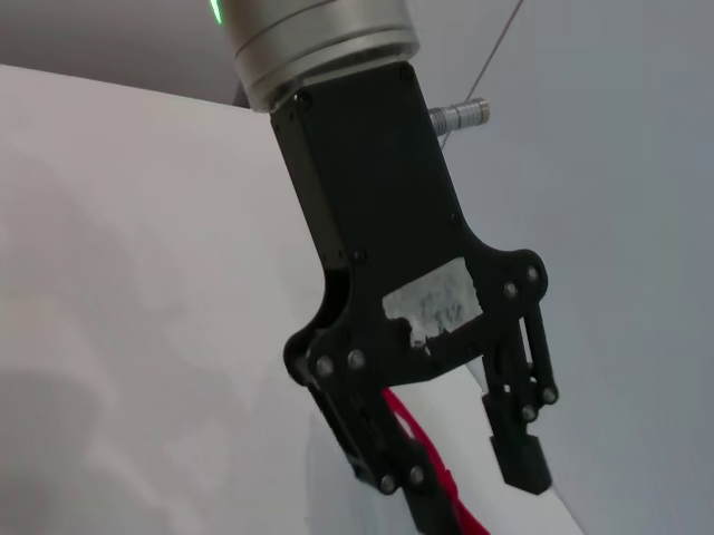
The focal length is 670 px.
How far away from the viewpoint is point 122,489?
34.8 centimetres

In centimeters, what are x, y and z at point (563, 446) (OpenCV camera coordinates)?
(15.2, 13.5, 51.7)

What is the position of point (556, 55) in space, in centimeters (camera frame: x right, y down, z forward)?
(14.5, -16.3, 51.7)

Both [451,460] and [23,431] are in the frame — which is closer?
[23,431]

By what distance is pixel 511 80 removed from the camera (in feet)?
1.826

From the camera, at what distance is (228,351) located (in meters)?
0.455

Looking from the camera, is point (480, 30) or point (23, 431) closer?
point (23, 431)

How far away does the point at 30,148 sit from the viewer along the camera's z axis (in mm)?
533

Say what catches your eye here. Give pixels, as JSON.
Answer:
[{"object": "zipper", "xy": [449, 485]}]

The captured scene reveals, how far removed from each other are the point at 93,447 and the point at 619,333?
345mm

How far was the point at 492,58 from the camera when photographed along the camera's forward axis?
0.577 meters

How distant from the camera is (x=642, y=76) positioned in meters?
0.456

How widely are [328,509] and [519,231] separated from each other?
0.899 feet

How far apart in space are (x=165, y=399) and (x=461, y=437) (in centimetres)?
23.1

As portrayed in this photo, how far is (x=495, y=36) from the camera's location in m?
0.569

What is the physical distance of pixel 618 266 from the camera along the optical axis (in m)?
0.475

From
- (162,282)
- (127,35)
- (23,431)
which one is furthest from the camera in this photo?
(127,35)

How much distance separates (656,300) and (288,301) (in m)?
0.264
